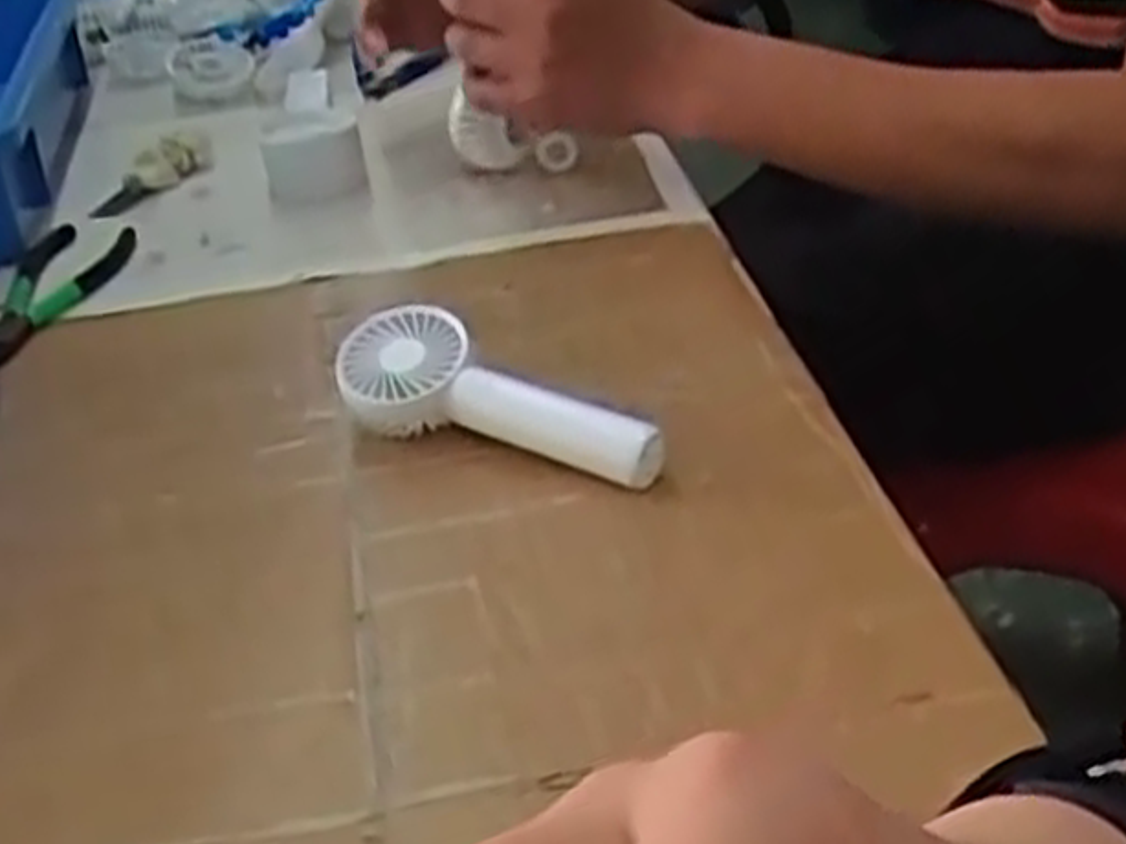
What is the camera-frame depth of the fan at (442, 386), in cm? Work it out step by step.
Edges: (333, 364), (664, 437)
Actual size across the view ≈ 13.6 cm
Size in the image = sqrt((664 - 333)^2 + (437 - 364)^2) = 339 px
Focal length ≈ 1430 px
Depth = focal length * actual size / size in the image = 1430 * 13.6 / 339 = 57.4 cm
